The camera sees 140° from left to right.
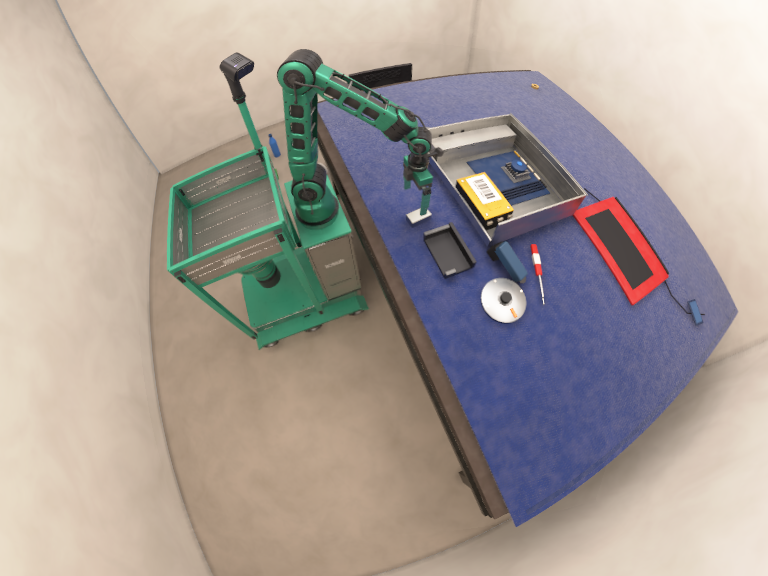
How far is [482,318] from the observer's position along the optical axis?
103.9cm

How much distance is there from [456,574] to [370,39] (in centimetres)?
393.7

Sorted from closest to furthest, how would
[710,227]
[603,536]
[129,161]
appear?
[603,536], [710,227], [129,161]

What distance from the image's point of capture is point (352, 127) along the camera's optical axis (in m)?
1.499

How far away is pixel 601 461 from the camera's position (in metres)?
0.790

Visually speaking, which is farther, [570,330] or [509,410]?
[570,330]

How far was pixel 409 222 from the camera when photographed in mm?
1197

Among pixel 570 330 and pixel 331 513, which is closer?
pixel 570 330

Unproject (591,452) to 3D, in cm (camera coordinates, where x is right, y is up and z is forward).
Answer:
(71.6, -56.7, 81.0)

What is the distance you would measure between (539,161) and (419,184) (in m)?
0.741

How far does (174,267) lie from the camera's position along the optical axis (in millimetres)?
917

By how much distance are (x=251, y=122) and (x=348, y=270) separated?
0.803 m

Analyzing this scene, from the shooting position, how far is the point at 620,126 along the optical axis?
5.217 ft

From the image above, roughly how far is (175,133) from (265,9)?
1.451 metres

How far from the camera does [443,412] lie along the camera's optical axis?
0.983 m

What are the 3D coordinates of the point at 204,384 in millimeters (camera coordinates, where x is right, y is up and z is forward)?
(-1151, -619, 1718)

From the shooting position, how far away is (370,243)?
119.8 cm

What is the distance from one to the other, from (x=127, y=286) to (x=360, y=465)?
6.541ft

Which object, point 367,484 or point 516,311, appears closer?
point 516,311

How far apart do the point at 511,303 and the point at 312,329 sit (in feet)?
3.951

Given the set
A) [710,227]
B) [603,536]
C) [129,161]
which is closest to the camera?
[603,536]

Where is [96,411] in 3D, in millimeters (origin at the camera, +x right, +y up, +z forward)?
(-1505, -646, 1055)

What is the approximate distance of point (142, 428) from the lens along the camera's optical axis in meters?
1.374
